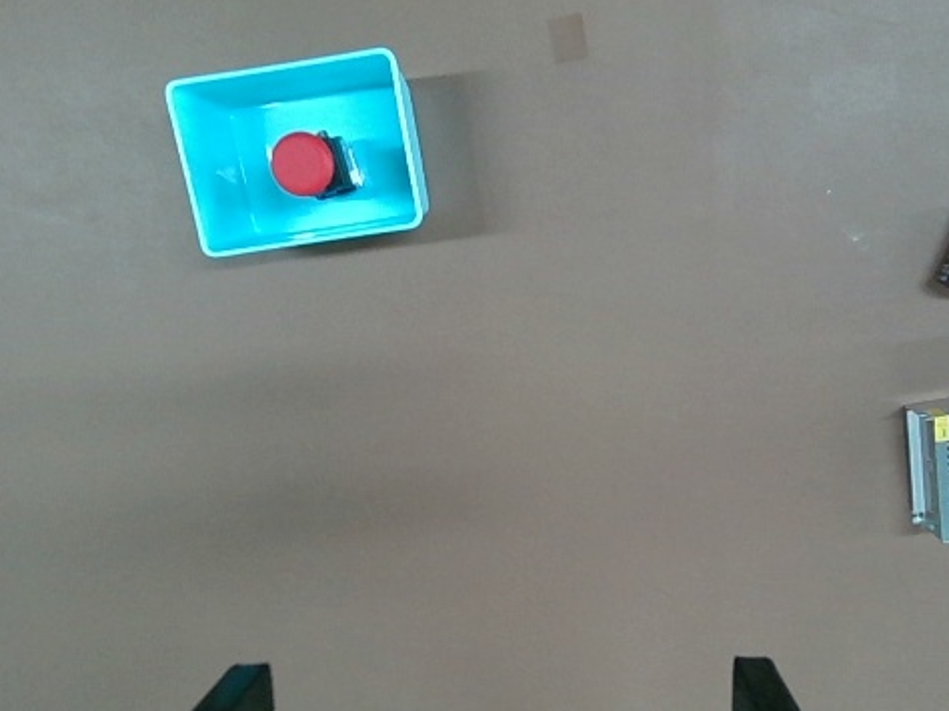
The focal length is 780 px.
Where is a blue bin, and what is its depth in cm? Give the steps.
Location: (353, 97)
Opposite edges: (186, 171), (417, 135)
Size in pixels = sqrt((417 - 186)^2 + (171 - 135)^2) = 234 px
Real size ≈ 14.9 cm
Depth = focal length * real size / size in pixels = 780 * 14.9 / 234 = 49.7 cm
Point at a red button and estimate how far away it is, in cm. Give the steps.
Location: (303, 165)
Opposite edges: (271, 164), (335, 164)
Size in pixels = 335 - 271 = 64 px
Real size ≈ 3.9 cm
Depth = focal length * real size / size in pixels = 780 * 3.9 / 64 = 47.5 cm
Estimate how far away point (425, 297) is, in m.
0.57
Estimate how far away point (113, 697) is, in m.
0.65
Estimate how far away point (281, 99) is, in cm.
53.4
